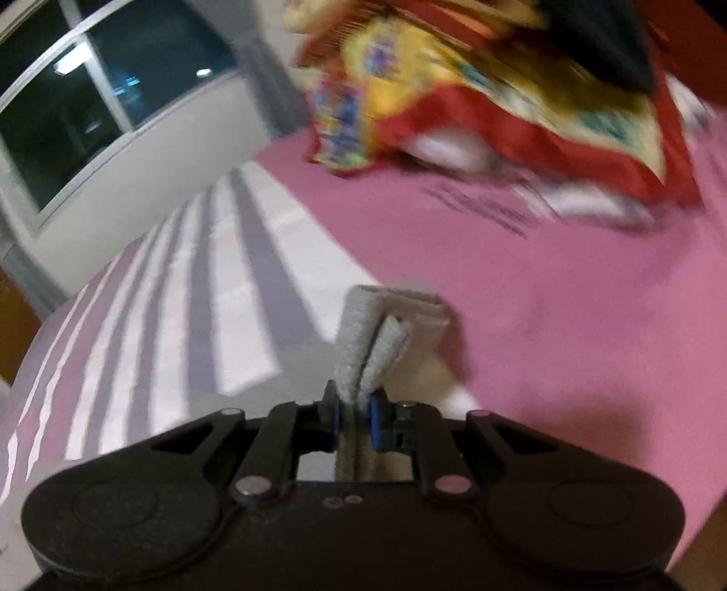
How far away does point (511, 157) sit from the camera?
13.11 inches

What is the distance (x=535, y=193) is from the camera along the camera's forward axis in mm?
323

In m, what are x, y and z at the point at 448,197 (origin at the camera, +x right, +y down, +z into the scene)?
(0.109, -0.132, 0.380)

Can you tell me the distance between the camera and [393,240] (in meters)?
0.355

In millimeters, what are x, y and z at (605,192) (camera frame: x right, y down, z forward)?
(252, -117, 262)

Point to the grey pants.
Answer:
(386, 328)

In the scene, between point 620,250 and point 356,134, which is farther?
point 356,134

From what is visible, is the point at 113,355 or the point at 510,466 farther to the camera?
the point at 113,355

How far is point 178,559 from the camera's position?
3.4 centimetres

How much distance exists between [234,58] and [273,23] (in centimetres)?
31.9

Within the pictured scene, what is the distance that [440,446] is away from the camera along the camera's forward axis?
0.073 metres

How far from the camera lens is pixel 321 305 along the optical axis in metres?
0.319

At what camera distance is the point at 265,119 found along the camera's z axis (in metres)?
1.686

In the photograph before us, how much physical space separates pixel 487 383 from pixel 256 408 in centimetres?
17.6

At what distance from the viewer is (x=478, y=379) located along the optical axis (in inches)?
7.93

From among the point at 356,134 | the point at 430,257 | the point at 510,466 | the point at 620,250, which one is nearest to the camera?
the point at 510,466

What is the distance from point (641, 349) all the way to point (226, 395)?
326mm

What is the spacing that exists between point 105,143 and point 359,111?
1.940 m
